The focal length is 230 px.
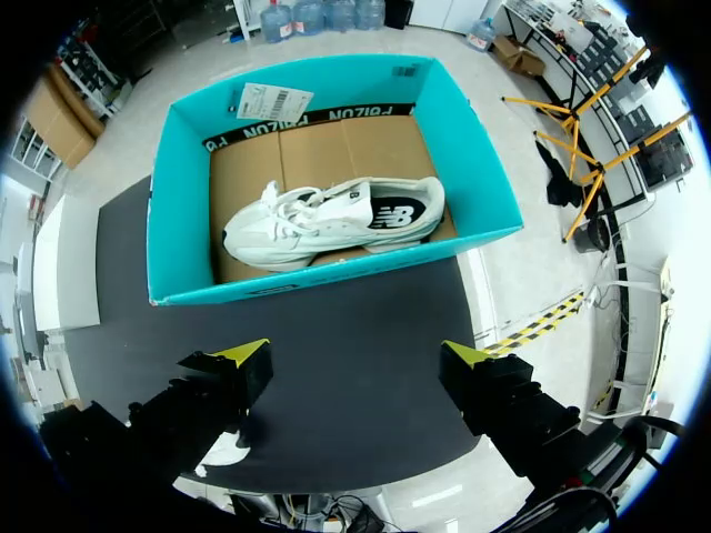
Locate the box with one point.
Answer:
[334, 272]

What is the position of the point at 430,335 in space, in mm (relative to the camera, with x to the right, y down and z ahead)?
(112, 113, 336)

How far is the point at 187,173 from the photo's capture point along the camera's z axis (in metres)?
0.264

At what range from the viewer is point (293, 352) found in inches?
12.63

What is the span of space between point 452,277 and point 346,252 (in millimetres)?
172

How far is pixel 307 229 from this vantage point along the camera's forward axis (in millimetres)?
248

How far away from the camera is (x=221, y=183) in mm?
341

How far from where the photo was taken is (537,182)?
50.27 inches

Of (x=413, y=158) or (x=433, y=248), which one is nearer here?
(x=433, y=248)

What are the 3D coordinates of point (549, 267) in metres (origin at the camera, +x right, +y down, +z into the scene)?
(1.295, 0.034, 1.196)

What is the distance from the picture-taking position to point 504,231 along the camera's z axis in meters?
0.198

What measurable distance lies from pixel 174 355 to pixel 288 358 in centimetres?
22.5

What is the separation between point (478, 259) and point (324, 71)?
3.898 feet

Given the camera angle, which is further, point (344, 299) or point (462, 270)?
point (462, 270)

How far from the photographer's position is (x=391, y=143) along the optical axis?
37.1 centimetres

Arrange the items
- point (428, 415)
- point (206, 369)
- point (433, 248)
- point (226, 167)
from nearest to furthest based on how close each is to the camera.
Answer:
point (206, 369) → point (433, 248) → point (428, 415) → point (226, 167)

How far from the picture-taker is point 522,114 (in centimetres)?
137.5

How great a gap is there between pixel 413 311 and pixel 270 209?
24.4 centimetres
